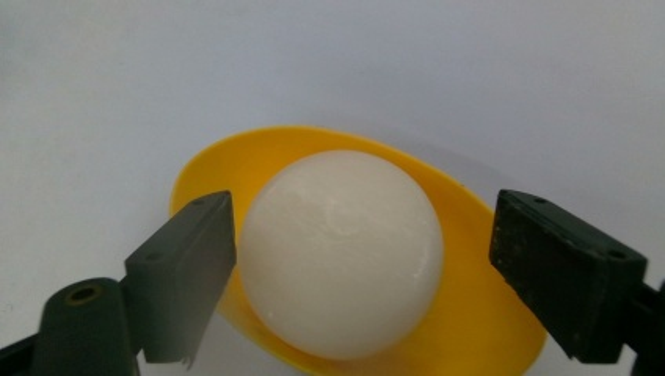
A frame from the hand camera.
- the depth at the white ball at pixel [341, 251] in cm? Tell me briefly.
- Measured from the camera, the white ball at pixel [341, 251] is 10.5 centimetres away.
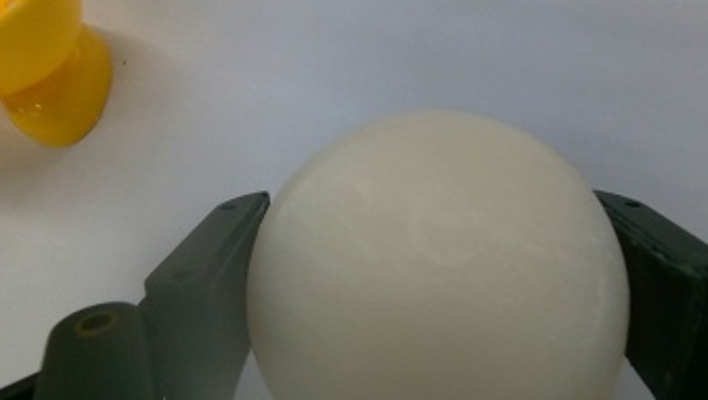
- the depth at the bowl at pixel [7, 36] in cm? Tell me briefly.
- Measured from the camera, the bowl at pixel [7, 36] is 12.1 centimetres away.
